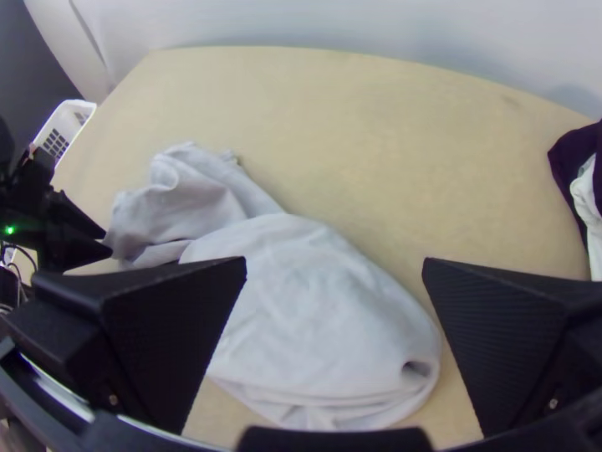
As the crow flies, the surface at column 155, row 198 to the surface at column 512, row 236 is 0.382 metres.
As the crow flies, the surface at column 462, row 174 to the surface at column 355, row 202 is 0.136 metres.
As the crow flies, the surface at column 426, row 337 to the surface at column 259, row 43 is 0.615 metres.
Given the surface at column 426, row 337 and the surface at column 259, row 43, the farther one from the lens is the surface at column 259, row 43.
The distance from the camera to the surface at column 462, row 174 is 0.300 metres.
From the lens, the surface at column 155, row 198 is about 0.265 metres away.
The z-distance from the camera to the surface at column 122, row 136 is 0.478 metres.
In camera coordinates, the surface at column 355, row 202 has a depth of 0.315 metres.
